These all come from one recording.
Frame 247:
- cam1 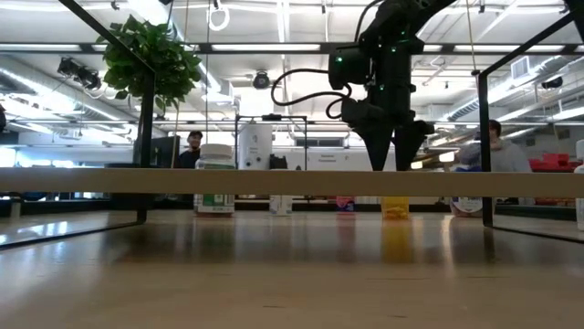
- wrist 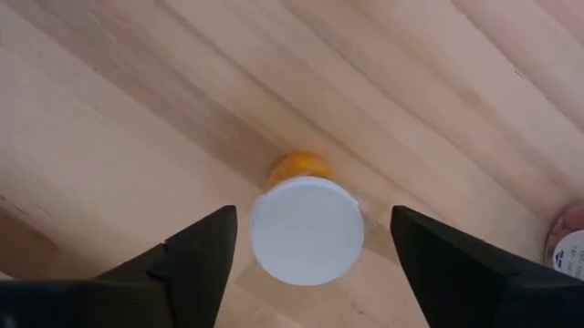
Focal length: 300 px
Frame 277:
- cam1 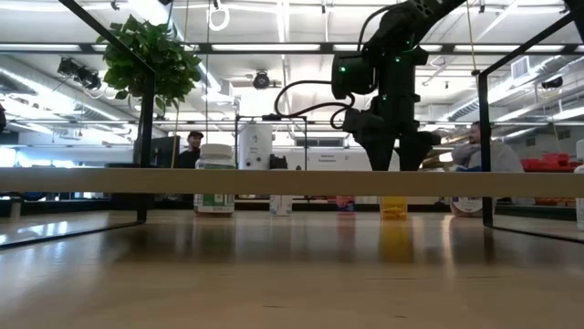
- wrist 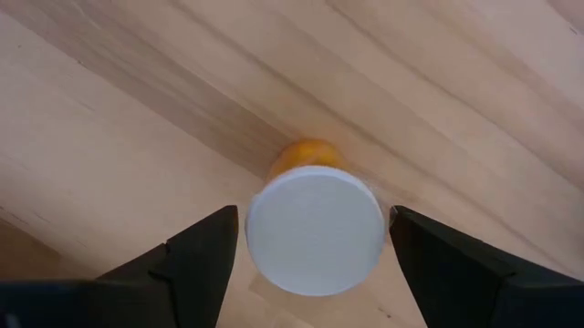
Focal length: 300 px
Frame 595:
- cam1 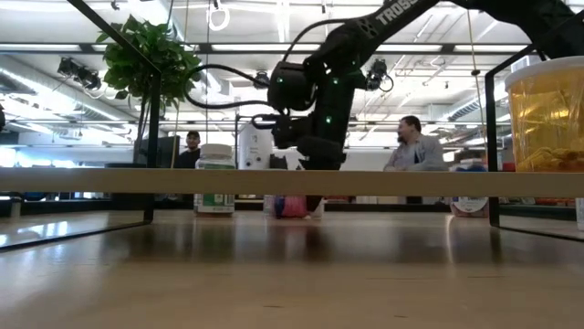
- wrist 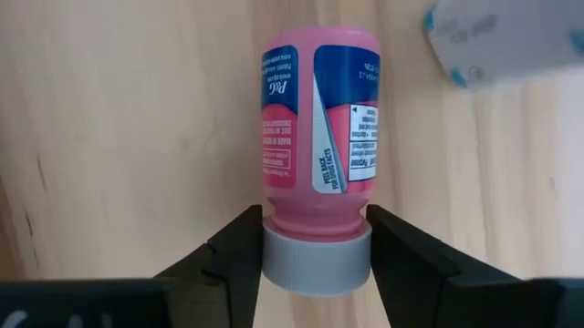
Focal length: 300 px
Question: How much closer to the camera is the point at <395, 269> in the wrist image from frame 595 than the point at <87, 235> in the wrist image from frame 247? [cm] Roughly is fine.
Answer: 11 cm

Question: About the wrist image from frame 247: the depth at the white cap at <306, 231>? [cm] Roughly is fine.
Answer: 12 cm

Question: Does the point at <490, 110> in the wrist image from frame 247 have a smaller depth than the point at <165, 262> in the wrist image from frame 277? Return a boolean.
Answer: false

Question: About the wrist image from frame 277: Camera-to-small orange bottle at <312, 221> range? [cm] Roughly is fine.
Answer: 10 cm

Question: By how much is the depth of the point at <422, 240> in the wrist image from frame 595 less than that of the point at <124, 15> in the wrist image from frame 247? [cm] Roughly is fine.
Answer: 8 cm

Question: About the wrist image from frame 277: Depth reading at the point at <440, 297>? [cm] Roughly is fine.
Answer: 8 cm

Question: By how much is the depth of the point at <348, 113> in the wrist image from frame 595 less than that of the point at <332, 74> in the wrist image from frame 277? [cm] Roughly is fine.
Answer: 6 cm

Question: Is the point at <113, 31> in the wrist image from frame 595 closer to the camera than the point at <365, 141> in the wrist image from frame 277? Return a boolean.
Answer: true

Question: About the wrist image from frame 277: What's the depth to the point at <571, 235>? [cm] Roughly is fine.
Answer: 17 cm

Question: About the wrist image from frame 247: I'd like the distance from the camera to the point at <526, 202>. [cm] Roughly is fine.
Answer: 19 cm

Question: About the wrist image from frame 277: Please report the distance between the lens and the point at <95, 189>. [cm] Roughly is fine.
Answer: 17 cm

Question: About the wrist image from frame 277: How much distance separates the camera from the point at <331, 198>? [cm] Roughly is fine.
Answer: 9 cm

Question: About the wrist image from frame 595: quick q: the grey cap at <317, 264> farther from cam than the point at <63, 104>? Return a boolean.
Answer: false

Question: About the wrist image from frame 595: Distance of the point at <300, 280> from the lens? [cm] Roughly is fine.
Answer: 9 cm

